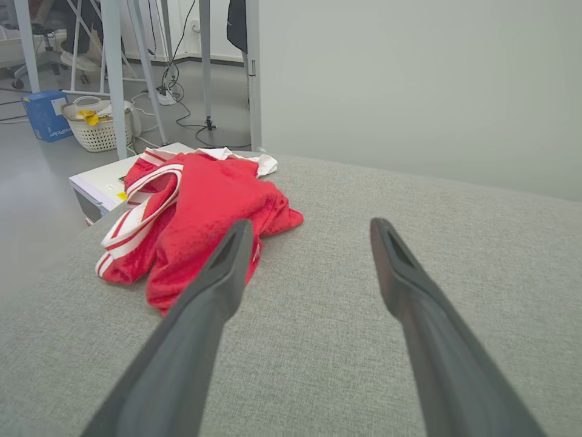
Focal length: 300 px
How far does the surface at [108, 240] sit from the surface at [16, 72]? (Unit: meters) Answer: I get 2.267 meters.
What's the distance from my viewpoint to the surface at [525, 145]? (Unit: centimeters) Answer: Depth: 53.4 centimeters.
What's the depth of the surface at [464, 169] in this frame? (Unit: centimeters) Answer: Approximately 59.6 centimeters.
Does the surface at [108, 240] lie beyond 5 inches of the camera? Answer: yes
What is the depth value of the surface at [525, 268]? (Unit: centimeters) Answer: Its depth is about 26.7 centimeters.
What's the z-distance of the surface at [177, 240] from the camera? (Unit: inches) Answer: It's about 8.2 inches away.
